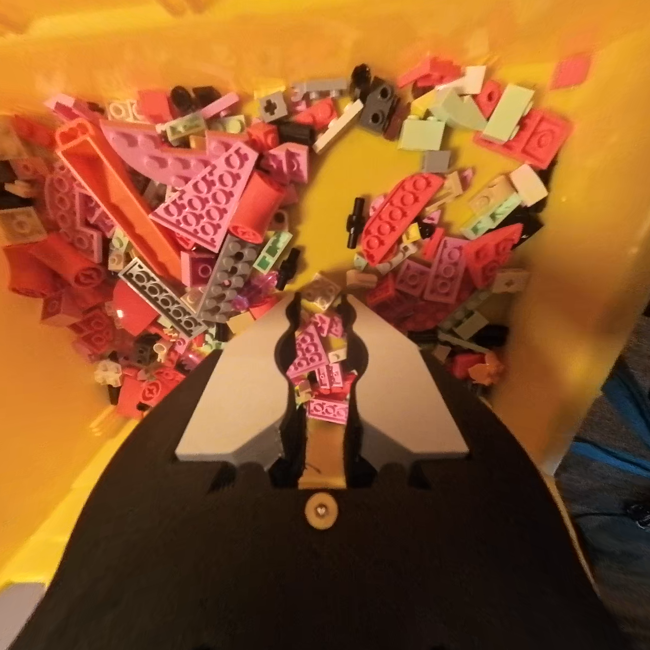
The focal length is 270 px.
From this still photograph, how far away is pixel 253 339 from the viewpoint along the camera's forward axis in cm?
10.0

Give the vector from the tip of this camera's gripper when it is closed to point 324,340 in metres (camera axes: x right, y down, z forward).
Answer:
(0.000, 0.024, 0.014)

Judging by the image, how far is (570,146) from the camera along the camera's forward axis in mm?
111

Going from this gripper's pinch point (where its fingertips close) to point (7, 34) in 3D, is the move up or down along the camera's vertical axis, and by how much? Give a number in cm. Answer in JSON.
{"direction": "up", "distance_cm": 6.2}

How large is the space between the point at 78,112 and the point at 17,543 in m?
0.21

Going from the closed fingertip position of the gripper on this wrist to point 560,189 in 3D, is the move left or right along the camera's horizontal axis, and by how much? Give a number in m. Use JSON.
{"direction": "right", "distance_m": 0.101}

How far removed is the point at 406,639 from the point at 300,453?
14.5 cm

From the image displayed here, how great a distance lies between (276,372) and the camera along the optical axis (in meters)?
0.09

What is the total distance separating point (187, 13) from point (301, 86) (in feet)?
0.15

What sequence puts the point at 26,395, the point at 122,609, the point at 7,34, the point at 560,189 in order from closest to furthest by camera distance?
the point at 122,609 → the point at 7,34 → the point at 560,189 → the point at 26,395

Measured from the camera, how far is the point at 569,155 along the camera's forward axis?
0.11 metres

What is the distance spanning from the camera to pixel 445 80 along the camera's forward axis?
0.10 m

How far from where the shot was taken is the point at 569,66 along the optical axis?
10.2 centimetres

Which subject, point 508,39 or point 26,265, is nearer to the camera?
point 508,39

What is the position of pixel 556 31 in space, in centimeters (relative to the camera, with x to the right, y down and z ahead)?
(7.3, -9.2, 8.6)

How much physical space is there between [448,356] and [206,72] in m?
0.18

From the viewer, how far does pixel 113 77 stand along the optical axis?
0.10m

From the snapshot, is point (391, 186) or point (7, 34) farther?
point (391, 186)

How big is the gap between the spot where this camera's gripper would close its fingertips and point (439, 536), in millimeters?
119

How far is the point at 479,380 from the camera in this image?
162mm

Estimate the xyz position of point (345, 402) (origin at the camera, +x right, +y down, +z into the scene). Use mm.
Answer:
(13, 51, 179)

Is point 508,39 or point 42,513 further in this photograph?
point 42,513

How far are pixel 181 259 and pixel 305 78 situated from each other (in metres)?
0.09

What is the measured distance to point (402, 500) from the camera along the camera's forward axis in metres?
0.05

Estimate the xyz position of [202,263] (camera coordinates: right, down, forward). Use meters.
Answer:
(-0.060, -0.030, 0.134)

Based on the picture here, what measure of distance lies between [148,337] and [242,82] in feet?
0.46

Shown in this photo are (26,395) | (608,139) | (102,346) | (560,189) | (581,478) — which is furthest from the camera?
(581,478)
